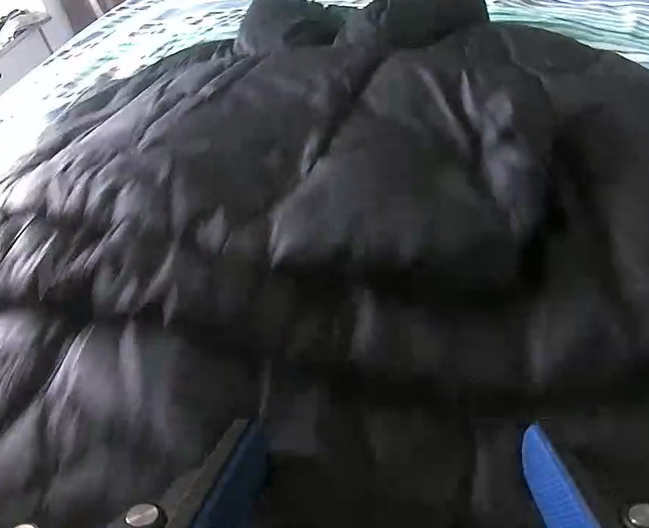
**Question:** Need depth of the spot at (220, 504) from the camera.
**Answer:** 8.1 cm.

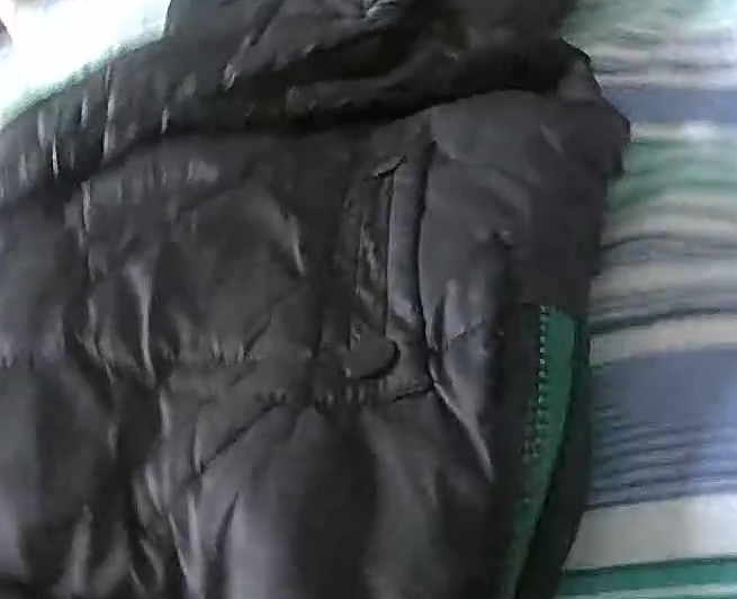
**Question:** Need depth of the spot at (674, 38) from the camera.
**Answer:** 35.6 cm.

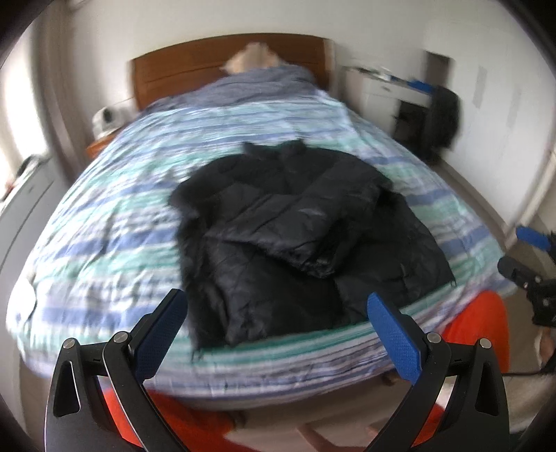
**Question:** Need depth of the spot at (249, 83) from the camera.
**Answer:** 132.6 cm.

